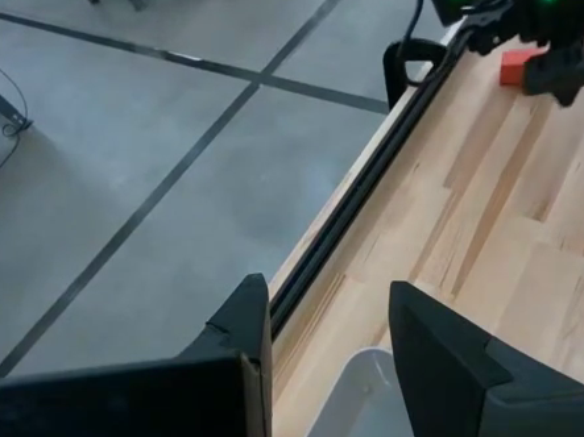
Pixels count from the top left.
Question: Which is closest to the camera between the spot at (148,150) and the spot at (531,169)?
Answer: spot at (531,169)

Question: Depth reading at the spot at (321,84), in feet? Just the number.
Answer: 6.8

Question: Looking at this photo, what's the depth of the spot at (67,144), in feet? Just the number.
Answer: 8.0

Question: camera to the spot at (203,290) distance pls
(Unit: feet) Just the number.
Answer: 5.2

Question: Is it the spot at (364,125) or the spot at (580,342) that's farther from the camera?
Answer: spot at (364,125)

